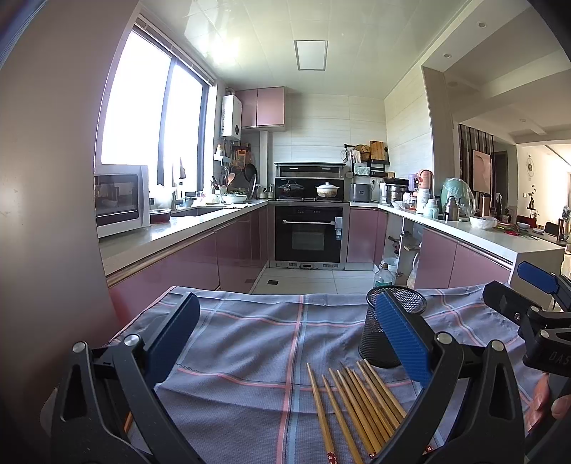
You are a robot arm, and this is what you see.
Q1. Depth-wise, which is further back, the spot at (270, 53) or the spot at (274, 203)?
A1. the spot at (274, 203)

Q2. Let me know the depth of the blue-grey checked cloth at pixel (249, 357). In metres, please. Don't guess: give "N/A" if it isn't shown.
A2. around 0.28 meters

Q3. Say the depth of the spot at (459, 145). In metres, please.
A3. around 2.53 meters

